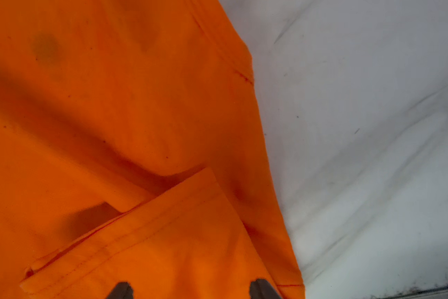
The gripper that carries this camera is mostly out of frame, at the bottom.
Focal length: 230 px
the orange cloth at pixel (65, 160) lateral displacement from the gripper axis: 8.4 cm left
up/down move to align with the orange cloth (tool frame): 1.8 cm up
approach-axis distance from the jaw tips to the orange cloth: 7.6 cm
